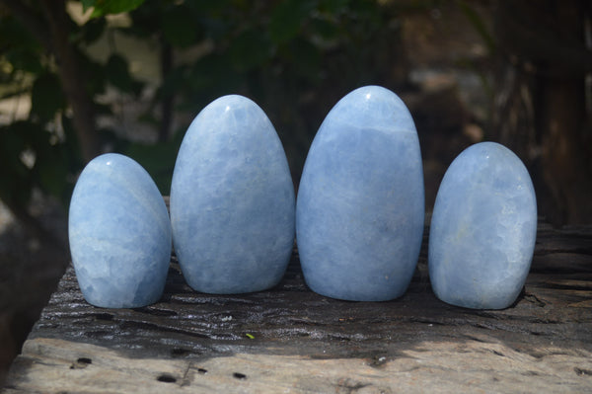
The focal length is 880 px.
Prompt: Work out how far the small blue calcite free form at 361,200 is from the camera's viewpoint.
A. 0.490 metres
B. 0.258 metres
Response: A.

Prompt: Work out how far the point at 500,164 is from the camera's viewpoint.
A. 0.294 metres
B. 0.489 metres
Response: B.

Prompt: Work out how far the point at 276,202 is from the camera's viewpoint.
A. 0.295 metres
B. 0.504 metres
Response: B.

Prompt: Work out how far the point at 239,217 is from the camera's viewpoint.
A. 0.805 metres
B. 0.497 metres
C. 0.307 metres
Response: B.

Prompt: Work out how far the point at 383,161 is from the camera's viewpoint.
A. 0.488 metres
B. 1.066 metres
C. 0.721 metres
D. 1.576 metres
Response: A.

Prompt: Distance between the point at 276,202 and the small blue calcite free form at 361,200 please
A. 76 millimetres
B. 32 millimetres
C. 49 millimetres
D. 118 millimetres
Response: C.

